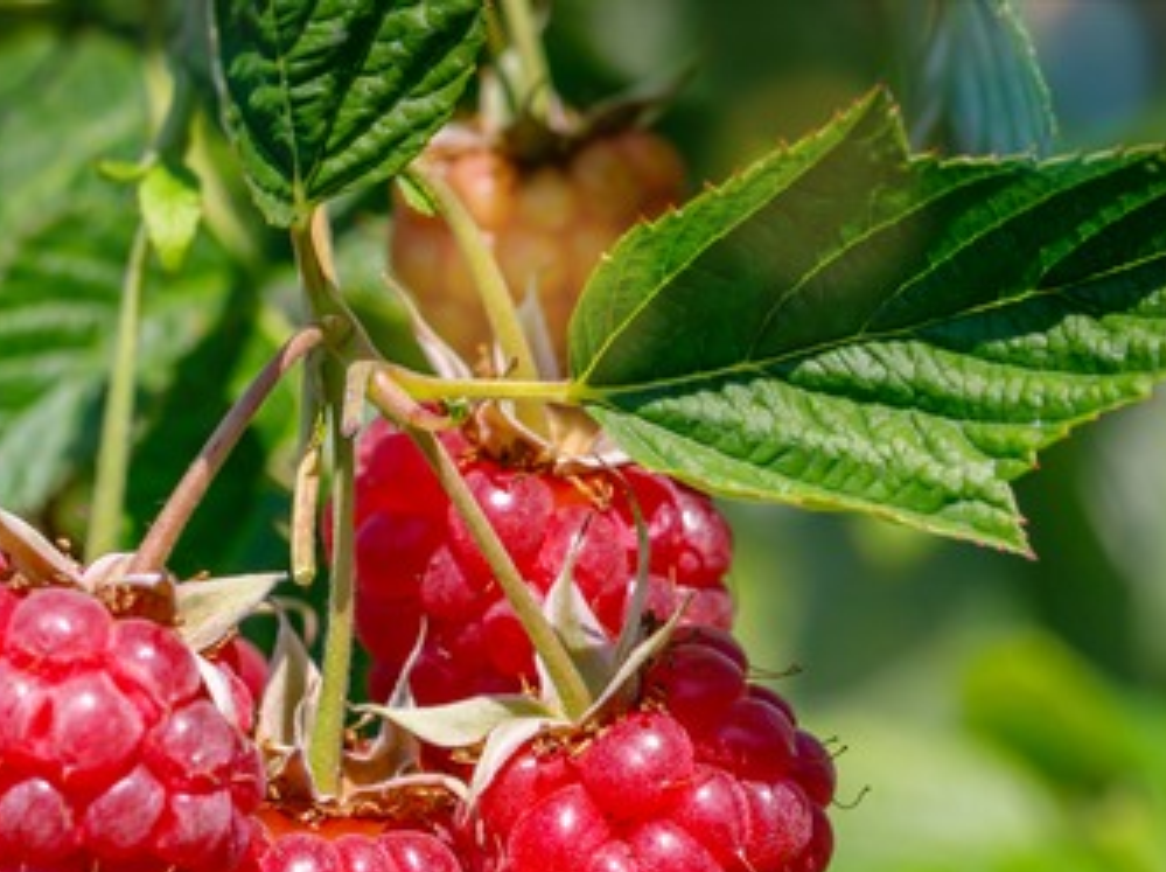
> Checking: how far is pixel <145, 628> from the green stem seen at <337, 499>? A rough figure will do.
I'd say 1 cm.
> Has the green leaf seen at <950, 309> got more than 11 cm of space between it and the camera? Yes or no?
yes
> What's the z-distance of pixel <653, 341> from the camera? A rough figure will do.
Approximately 20 cm.
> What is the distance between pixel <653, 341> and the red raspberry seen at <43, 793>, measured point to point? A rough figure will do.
Close to 4 cm.
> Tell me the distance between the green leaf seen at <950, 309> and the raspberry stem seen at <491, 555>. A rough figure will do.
That's roughly 3 cm.
